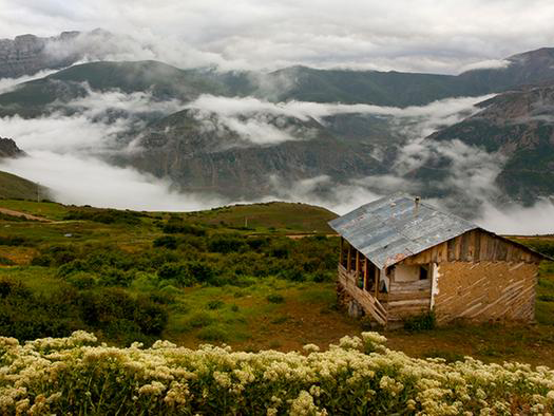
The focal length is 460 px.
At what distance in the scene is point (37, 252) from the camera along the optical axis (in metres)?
34.7

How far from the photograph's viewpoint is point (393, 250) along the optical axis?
1827cm

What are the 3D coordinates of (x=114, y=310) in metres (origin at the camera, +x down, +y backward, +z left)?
(3.91, -17.15, 6.16)

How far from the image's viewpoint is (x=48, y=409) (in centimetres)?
593

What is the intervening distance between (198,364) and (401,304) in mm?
12854

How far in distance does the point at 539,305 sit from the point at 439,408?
20580 millimetres

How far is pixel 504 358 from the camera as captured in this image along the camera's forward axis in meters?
16.5

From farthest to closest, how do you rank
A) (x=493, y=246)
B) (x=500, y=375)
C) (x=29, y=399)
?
(x=493, y=246)
(x=500, y=375)
(x=29, y=399)

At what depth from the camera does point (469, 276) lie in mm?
18888

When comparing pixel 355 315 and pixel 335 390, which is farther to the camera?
pixel 355 315

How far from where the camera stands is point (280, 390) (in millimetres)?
6975

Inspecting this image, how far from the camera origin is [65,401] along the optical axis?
20.4 ft

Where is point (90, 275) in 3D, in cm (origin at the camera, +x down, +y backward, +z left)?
(376, -2529, 1047)

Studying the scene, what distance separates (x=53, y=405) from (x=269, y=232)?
2380 inches

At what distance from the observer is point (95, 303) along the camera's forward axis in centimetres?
1711

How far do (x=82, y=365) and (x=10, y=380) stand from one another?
1.03m

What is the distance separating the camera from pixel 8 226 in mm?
51274

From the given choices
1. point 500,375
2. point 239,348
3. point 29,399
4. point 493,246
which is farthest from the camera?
point 493,246

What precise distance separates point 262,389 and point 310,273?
23.4 meters

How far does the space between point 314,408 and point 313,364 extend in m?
1.06

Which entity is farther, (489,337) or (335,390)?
(489,337)

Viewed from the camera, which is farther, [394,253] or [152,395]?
[394,253]

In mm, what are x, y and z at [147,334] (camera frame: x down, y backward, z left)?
(4717, -16976, 4854)
